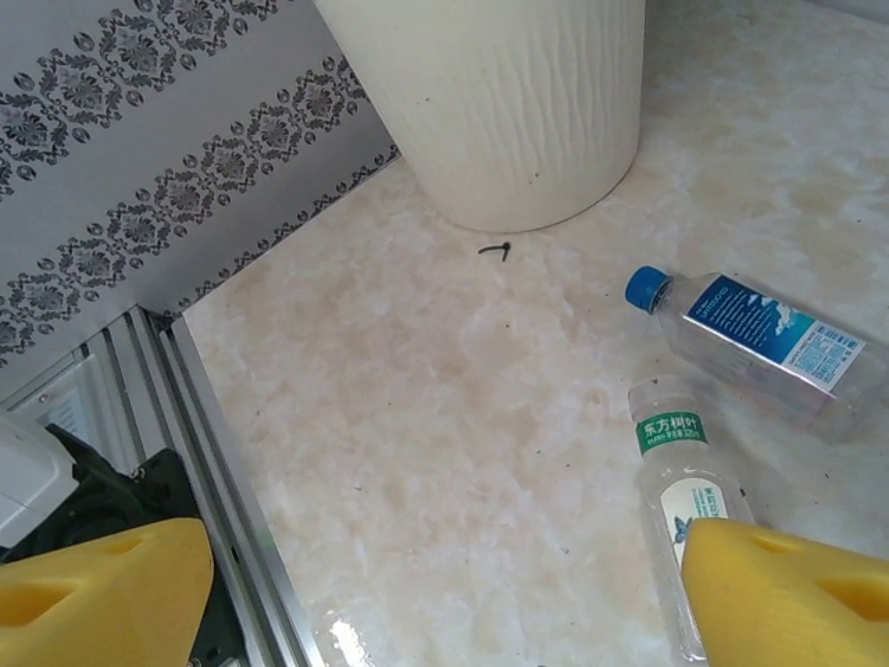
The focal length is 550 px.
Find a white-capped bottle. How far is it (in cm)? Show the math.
Position in the image: (686, 485)
Edges: (644, 527), (747, 503)
Apparent size = √((747 − 644)² + (527 − 503)²) = 106 px
Physical size ≈ 5.5 cm
Distance = focal length × physical size / apparent size = 550 × 5.5 / 106 = 28.5 cm
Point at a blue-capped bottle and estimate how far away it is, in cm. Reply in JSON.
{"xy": [798, 361], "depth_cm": 31.6}
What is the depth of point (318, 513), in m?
0.423
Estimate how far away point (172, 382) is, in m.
0.564
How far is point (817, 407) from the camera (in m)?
0.321
